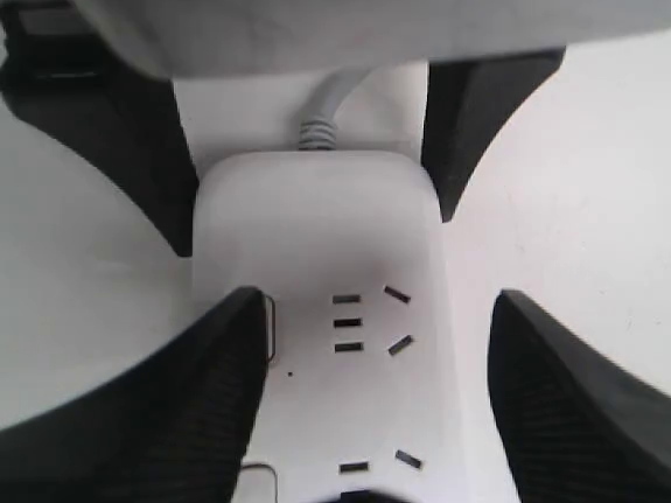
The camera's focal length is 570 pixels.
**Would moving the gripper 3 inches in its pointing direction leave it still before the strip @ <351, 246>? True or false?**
false

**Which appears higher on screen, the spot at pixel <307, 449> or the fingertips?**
the fingertips

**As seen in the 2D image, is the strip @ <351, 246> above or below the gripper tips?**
above

